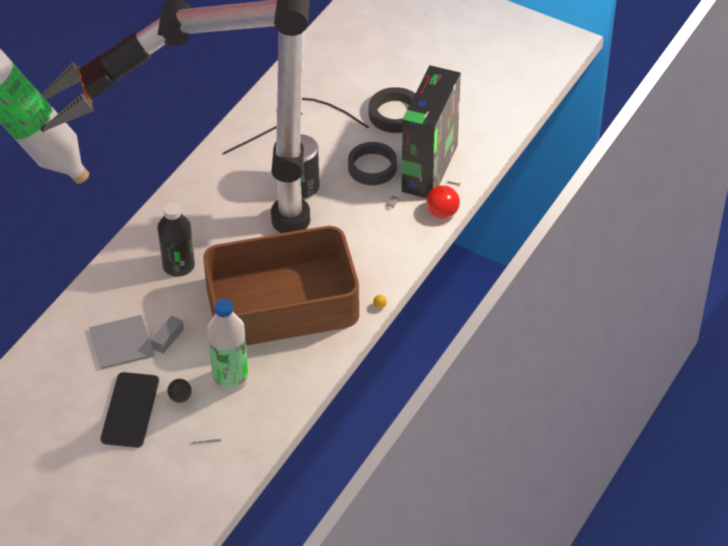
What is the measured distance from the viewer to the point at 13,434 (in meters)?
3.28

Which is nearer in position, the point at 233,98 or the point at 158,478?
the point at 158,478

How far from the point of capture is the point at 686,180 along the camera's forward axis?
12.100ft

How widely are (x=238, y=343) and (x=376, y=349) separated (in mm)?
1234

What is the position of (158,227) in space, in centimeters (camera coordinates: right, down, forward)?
(-37.4, -8.3, 344.8)

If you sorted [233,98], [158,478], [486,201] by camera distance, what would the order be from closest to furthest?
1. [158,478]
2. [486,201]
3. [233,98]

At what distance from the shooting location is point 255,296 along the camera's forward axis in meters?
3.48

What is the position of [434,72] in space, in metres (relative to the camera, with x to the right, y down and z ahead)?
(0.134, -0.379, 3.585)

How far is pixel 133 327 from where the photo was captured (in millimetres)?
3424

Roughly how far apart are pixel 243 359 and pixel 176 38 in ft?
1.92

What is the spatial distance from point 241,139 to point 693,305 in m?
1.15

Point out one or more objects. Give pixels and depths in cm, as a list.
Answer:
- bottle [227,349]: 324.3 cm

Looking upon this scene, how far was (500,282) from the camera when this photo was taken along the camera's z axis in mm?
2902

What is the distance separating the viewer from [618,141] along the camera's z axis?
3.13 metres

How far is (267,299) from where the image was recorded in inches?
136.61

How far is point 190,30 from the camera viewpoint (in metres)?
3.34

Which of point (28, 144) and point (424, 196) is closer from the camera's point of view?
point (28, 144)

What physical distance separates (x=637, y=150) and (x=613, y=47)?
192.8 cm
